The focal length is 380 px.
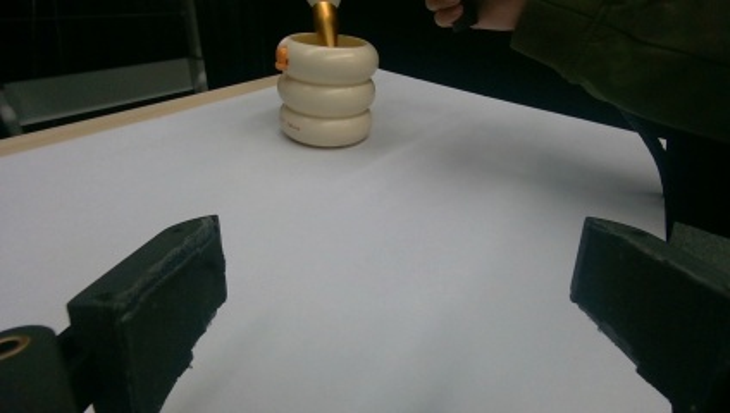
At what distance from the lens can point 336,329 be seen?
0.684ft

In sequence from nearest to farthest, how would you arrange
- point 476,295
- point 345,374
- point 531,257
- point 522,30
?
point 345,374, point 476,295, point 531,257, point 522,30

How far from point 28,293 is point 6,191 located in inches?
5.05

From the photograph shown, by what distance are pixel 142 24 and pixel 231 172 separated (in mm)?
1649

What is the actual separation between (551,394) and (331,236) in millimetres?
165

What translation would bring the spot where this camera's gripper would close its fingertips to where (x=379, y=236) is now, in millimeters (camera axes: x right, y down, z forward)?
(1, 15, 167)

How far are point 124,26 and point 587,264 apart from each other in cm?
191.0

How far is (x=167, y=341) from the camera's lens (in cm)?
6.6

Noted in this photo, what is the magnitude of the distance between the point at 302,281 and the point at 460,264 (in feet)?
0.362

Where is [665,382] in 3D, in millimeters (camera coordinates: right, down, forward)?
(57, 33, 70)

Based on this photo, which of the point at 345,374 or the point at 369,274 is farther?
the point at 369,274

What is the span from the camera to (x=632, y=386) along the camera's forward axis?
194 mm

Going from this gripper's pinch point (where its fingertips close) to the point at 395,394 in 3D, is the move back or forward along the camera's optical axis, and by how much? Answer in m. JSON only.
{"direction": "forward", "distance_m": 0.066}

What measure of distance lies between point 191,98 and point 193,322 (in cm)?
54.3

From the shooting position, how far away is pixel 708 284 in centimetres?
6.3

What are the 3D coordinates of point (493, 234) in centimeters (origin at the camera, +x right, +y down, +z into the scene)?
(10.1, 2.2, 29.5)

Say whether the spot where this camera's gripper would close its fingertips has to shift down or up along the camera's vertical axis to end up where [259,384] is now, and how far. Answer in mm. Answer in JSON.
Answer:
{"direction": "down", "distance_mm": 77}

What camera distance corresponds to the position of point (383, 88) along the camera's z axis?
0.577 meters

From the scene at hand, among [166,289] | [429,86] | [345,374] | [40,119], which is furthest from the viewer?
[40,119]

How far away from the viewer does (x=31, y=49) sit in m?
1.293

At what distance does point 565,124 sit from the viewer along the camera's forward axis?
519 mm

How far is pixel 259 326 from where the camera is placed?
0.673ft

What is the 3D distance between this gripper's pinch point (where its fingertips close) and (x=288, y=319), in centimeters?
12.5

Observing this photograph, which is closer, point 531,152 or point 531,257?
point 531,257

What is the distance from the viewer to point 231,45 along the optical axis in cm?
192.5

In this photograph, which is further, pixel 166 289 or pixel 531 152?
pixel 531 152

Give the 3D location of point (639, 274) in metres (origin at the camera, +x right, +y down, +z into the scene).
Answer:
(0.055, 0.013, 0.074)
